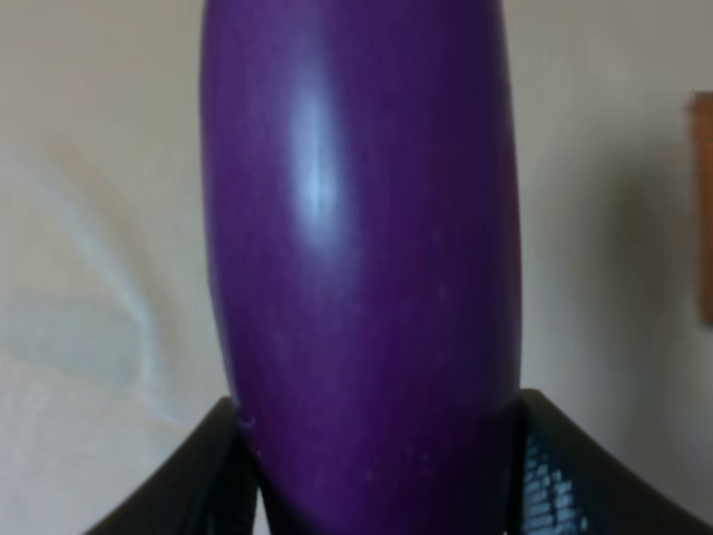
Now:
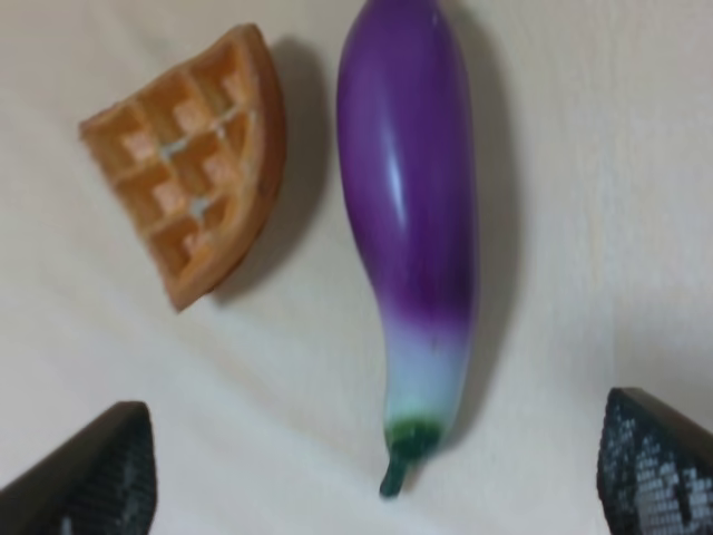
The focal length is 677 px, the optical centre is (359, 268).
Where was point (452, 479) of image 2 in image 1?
out of view
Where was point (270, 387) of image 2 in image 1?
out of view
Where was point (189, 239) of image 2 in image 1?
out of view
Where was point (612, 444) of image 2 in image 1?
on the gripper
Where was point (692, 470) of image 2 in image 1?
on the gripper
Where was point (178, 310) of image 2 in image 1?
out of view
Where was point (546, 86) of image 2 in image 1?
out of view
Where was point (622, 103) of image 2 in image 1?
out of view
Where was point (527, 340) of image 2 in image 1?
out of view
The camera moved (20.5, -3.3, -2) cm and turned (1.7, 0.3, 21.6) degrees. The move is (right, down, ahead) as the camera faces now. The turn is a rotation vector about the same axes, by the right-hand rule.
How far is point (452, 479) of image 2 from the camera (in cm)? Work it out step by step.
In image 1: out of view, so can't triangulate
Depth by eye ≈ 29.0 cm
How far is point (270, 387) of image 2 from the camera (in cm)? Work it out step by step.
In image 1: out of view, so can't triangulate
Depth by eye ≈ 29.2 cm
